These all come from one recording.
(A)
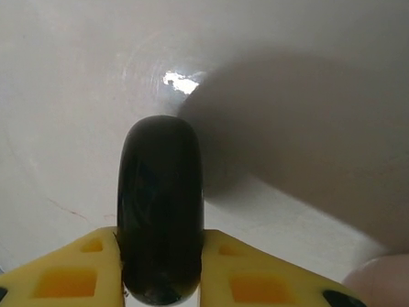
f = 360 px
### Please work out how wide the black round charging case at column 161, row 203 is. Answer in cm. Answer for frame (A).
Just about 2 cm.

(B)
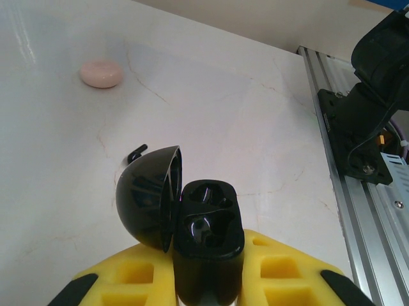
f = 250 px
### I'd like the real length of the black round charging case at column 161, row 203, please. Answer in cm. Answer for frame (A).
My estimate is 5 cm.

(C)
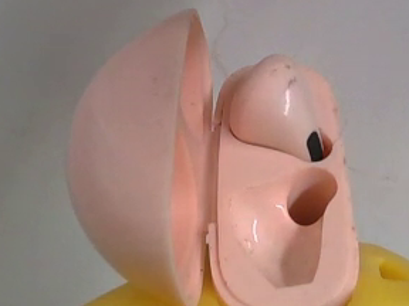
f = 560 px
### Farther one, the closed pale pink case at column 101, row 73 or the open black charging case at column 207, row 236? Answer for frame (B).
That's the closed pale pink case.

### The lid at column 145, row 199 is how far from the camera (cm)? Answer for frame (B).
Roughly 6 cm from the viewpoint.

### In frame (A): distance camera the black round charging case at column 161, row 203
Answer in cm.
8 cm or so.

